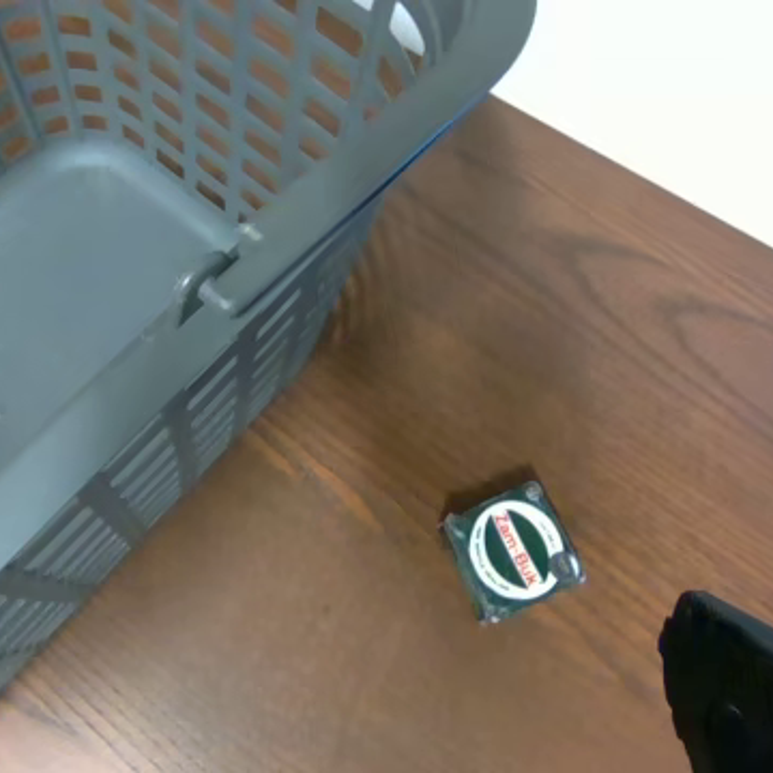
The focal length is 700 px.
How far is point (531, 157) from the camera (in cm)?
53.9
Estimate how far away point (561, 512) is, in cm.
43.4
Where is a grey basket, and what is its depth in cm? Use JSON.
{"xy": [31, 192], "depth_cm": 47.8}
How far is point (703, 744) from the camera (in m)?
0.083
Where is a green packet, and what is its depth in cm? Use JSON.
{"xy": [518, 561], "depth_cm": 39.8}
